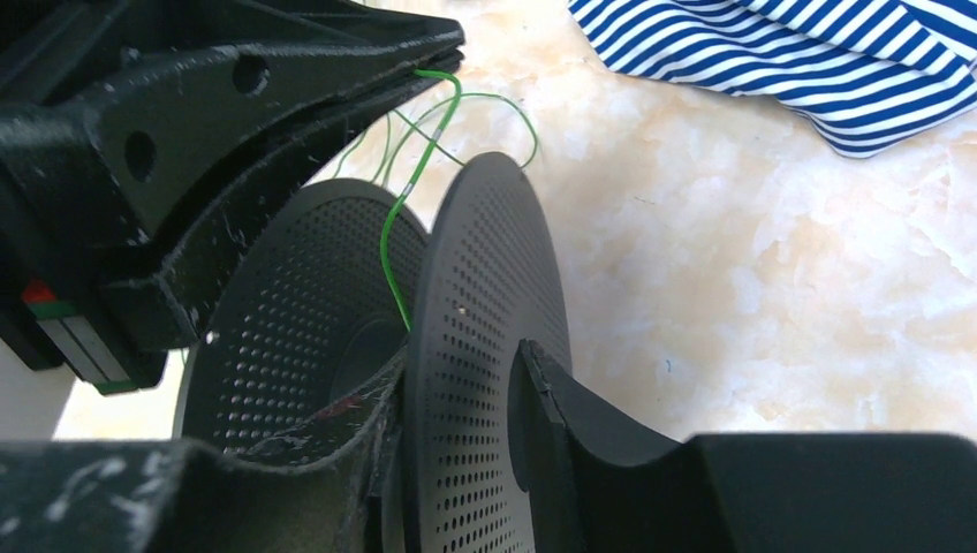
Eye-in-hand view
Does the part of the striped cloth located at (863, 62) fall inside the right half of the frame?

yes

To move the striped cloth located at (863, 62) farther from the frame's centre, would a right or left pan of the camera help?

left

